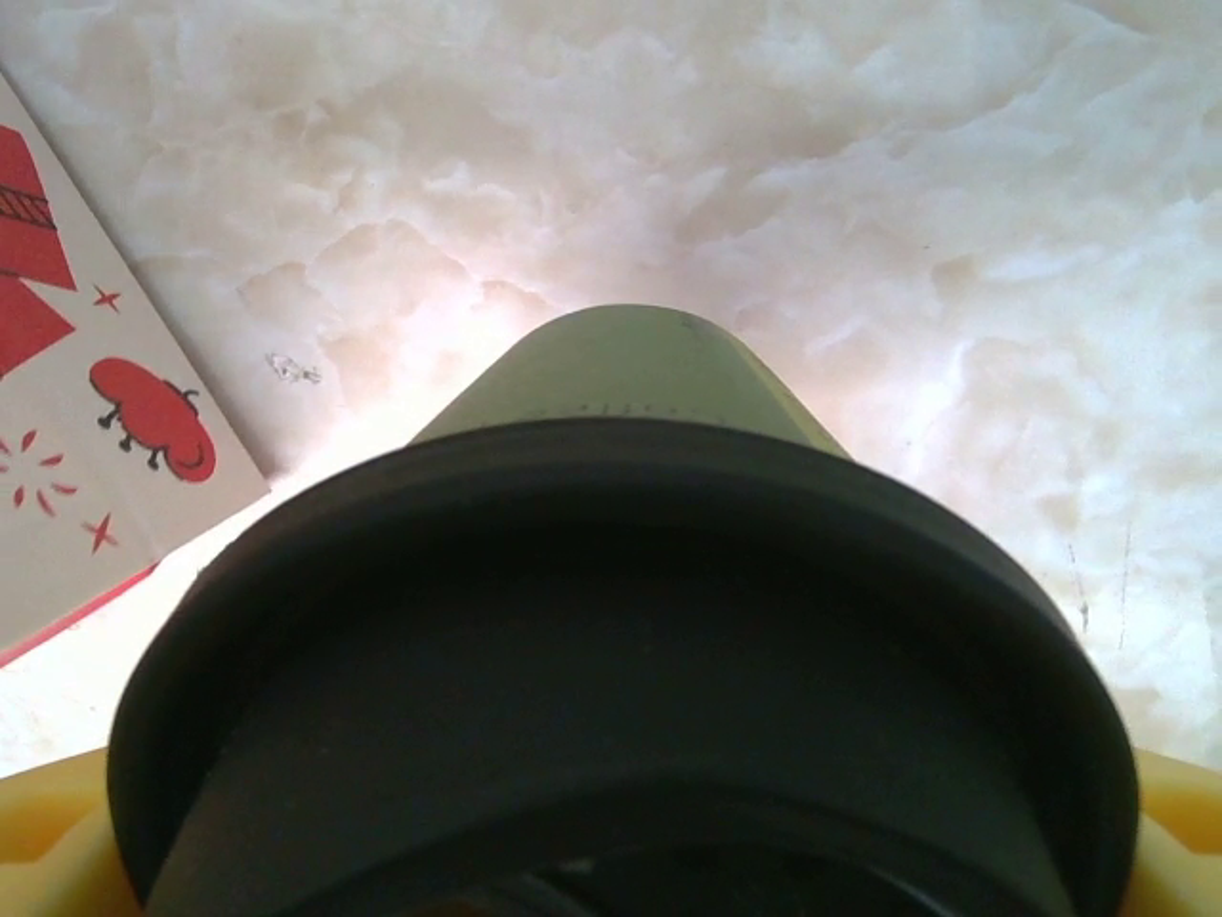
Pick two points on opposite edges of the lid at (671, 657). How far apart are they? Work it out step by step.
Physical size ~ 7.8 cm
Opposite edges: (146, 657), (1085, 657)
Size in pixels = 1085 - 146 = 939 px
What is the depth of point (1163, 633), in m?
0.229
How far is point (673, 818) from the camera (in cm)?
4.8
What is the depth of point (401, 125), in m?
0.201
